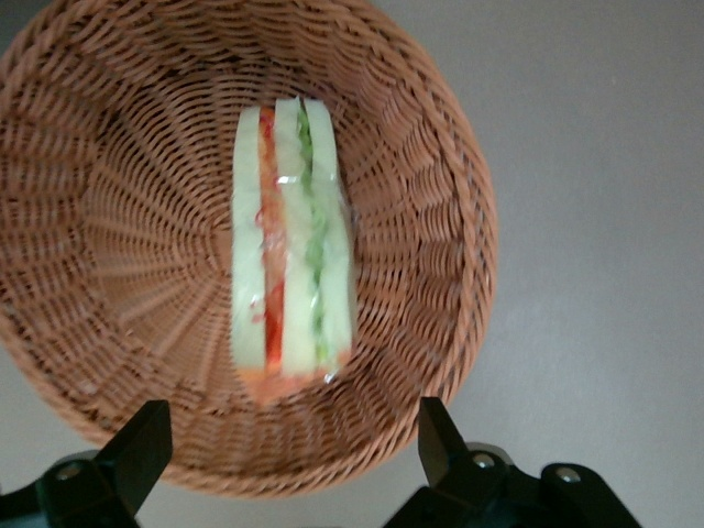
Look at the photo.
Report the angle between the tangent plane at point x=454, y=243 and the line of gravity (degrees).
24
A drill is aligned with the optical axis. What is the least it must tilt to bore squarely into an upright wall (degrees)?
78
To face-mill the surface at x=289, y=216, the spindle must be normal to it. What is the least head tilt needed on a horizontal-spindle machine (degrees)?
59
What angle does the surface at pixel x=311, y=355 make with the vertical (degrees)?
70
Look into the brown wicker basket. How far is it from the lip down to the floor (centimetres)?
4.5
